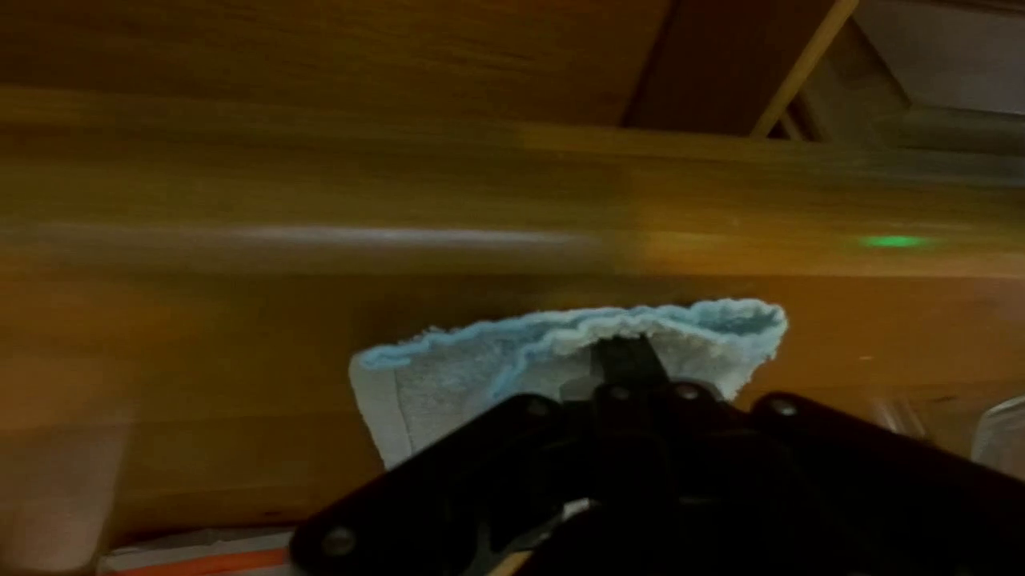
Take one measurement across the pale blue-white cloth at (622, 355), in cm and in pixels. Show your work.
Actual span ≈ 12.4 cm
Endpoints: (358, 408), (786, 323)
Span in the image = sqrt((786 - 358)^2 + (408 - 323)^2) = 436 px
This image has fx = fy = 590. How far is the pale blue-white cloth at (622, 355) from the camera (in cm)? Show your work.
Distance = focal length * actual span / span in the image = 590 * 12.4 / 436 = 16.8 cm
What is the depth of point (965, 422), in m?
0.314
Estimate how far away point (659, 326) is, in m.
0.160
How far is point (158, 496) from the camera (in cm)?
23.0
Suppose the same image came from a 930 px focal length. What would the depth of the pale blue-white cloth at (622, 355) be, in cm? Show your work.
Distance = focal length * actual span / span in the image = 930 * 12.4 / 436 = 26.4 cm
